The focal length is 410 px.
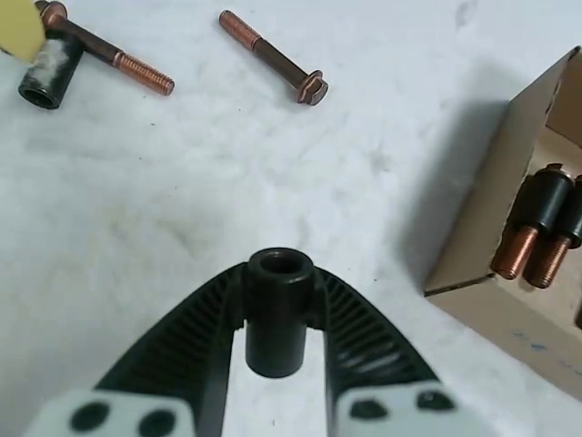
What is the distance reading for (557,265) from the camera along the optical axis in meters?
0.206

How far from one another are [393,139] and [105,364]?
0.575ft

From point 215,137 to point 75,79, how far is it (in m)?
0.074

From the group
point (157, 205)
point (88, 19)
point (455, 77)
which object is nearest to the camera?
point (157, 205)

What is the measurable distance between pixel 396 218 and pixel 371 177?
0.083 feet

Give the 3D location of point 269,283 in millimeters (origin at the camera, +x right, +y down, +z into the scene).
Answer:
(-9, 18, 116)

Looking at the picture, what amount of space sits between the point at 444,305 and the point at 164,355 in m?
0.143

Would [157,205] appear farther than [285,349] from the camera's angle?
Yes

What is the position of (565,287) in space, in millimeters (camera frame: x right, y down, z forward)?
(137, 35, 214)

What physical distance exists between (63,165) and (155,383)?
0.145m

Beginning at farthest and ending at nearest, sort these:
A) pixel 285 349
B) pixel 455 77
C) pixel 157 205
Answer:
pixel 455 77 → pixel 157 205 → pixel 285 349

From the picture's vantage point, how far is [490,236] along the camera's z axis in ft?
0.570

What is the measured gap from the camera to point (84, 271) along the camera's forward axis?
17.6cm

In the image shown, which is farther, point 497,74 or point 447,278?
point 497,74

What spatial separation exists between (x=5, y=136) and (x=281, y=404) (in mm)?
173

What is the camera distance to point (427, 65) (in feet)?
0.808

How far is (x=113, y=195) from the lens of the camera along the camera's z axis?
0.189 m

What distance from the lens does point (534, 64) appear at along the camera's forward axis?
0.860ft

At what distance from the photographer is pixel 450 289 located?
0.181 meters

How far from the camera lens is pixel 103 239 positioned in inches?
7.16

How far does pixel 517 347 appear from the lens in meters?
0.187

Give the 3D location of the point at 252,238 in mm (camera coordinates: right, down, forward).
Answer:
(-23, 9, 194)

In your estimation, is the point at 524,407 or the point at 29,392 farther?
the point at 524,407
